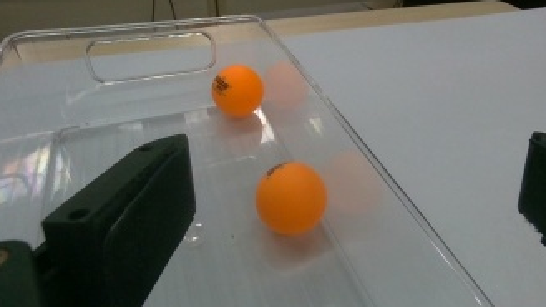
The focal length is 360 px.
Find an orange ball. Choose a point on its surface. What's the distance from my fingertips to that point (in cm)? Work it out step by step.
Where the fingertips would meet: pixel (351, 150), depth ~ 11.4 cm
Orange ball: pixel (292, 196), depth ~ 19.0 cm
Forward = object depth - fingertip depth = 19.0 - 11.4 = 7.6 cm
Right of the fingertips ~ -2.4 cm
Down from the fingertips ~ 3.0 cm
Total distance = sqrt(forward**2 + right**2 + down**2) = sqrt(7.6**2 + (-2.4)**2 + 3.0**2) = 8.5 cm
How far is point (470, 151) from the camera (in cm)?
29.4
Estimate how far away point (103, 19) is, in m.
1.319
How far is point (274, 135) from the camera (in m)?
0.288
